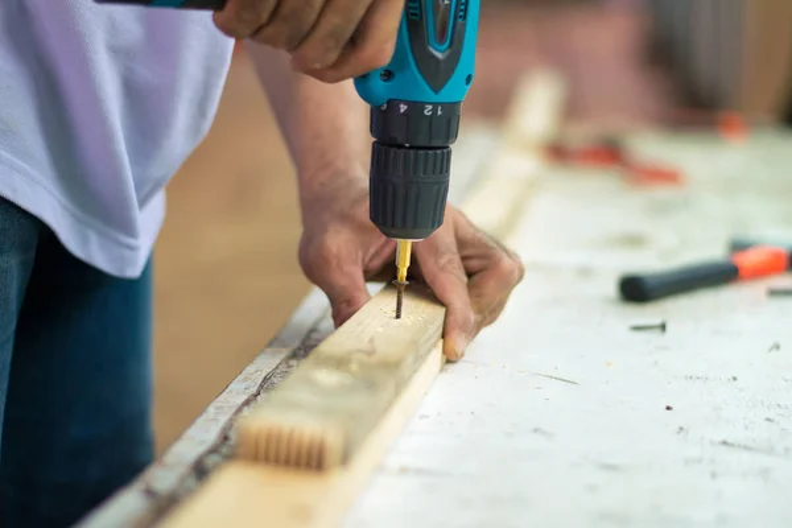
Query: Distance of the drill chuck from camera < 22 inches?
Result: Nope
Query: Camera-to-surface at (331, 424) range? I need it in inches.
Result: 26.4 inches
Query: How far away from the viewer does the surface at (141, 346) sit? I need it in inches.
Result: 38.5 inches
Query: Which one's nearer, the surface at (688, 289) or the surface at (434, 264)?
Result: The surface at (434, 264)
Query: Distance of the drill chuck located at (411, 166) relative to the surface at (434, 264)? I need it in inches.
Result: 3.9 inches
